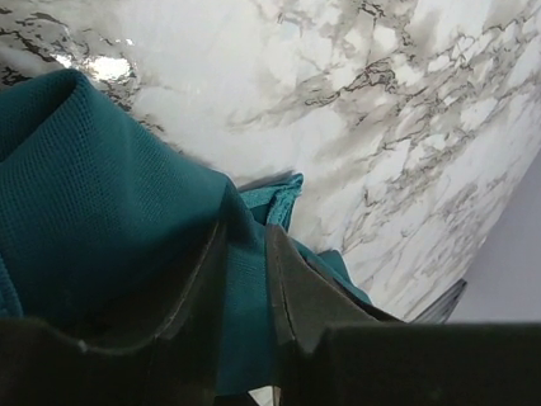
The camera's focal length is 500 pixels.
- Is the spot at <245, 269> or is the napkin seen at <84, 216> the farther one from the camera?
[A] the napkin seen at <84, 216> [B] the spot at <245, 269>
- [B]
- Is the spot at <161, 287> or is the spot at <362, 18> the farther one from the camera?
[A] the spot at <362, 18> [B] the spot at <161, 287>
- [A]
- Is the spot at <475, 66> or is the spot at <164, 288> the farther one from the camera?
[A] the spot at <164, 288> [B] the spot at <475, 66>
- [B]
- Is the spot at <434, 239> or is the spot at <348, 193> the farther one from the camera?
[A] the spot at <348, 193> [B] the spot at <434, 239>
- [B]
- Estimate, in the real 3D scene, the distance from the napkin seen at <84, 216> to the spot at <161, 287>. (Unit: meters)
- 0.020 meters
